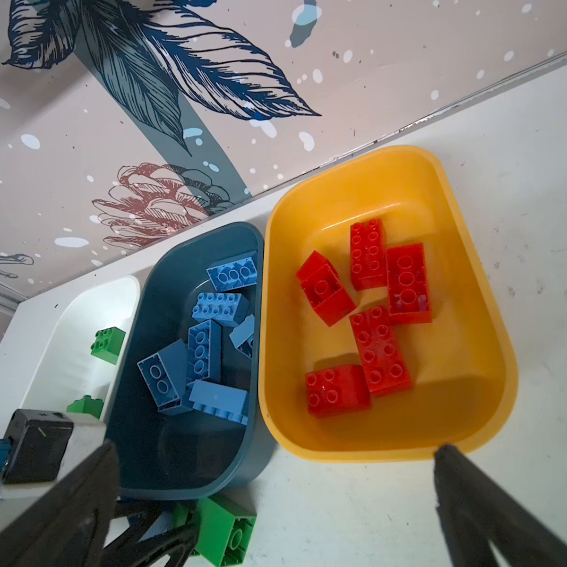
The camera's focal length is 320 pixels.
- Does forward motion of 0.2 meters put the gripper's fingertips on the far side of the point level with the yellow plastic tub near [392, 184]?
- No.
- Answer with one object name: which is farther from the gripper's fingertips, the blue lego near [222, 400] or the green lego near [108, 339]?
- The green lego.
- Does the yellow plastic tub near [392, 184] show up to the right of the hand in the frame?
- Yes.
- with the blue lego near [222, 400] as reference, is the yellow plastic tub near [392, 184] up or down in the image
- Up.
